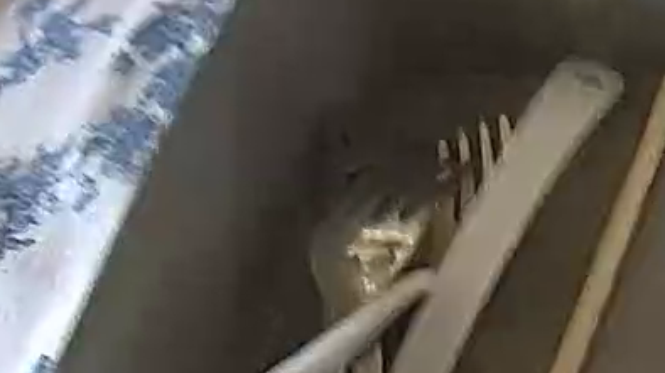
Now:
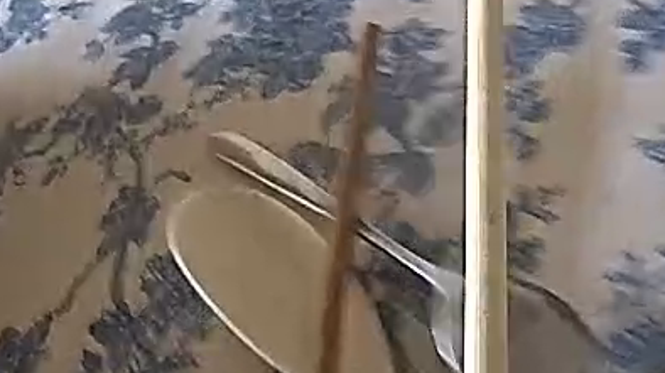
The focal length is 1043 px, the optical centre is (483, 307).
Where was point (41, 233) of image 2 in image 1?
out of view
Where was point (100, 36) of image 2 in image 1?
out of view
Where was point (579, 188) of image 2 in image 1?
out of view
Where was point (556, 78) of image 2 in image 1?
out of view
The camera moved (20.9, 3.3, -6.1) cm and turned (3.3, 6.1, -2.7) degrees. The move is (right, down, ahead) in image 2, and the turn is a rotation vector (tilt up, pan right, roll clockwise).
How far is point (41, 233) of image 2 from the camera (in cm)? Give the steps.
Match in image 1: out of view, so can't triangulate
Estimated depth ≈ 26.7 cm
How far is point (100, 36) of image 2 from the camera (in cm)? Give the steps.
Match in image 1: out of view, so can't triangulate
Estimated depth ≈ 32.3 cm
